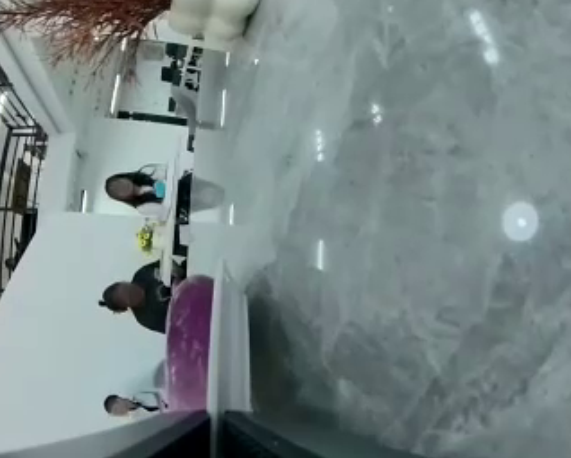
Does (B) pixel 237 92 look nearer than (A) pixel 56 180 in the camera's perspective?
Yes

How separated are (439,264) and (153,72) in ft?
27.316

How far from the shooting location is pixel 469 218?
0.069m

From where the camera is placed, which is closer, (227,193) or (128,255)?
(227,193)

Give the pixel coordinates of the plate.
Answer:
(228, 343)

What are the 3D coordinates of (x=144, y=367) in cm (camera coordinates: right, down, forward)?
(-154.7, 152.9, 248.0)

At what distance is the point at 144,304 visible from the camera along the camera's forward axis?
5.512 feet

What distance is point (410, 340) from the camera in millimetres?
78

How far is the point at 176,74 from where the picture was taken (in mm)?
6299

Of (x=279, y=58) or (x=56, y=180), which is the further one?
(x=56, y=180)

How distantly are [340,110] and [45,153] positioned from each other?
588.4 cm

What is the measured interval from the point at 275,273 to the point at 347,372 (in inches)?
3.18

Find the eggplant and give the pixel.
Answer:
[191,343]

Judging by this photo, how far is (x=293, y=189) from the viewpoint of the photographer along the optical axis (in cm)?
15.9

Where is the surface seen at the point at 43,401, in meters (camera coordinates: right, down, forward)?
(-2.702, 1.893, 1.884)

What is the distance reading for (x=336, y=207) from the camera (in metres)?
0.122

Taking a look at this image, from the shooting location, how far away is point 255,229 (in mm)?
208

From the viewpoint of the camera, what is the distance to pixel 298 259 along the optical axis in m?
0.145

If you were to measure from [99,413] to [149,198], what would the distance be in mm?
2548
